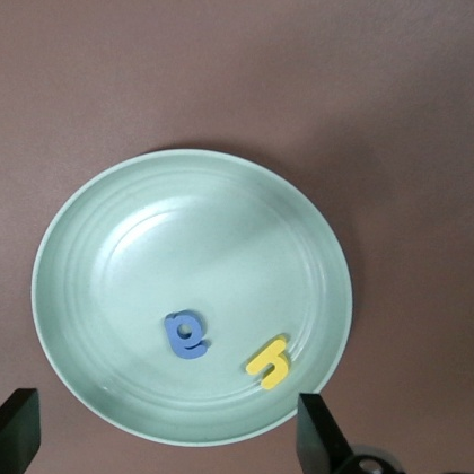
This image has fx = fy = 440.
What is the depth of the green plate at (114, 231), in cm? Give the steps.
Physical size ≈ 19.7 cm
Opposite edges: (32, 298), (351, 298)
Size in pixels = 351 − 32 = 319 px
Depth = focal length × physical size / size in pixels = 440 × 19.7 / 319 = 27.2 cm
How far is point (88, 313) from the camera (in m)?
0.299
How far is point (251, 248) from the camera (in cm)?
28.1
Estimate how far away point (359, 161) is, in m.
0.267
